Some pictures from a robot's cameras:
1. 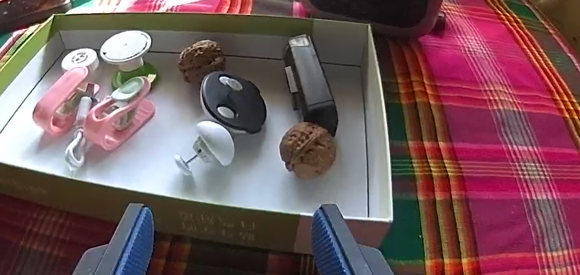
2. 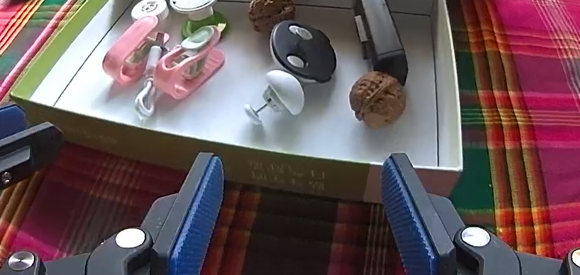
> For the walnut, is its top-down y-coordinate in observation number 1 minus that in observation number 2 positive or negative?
positive
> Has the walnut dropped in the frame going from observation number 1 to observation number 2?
no
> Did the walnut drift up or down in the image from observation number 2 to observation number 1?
down
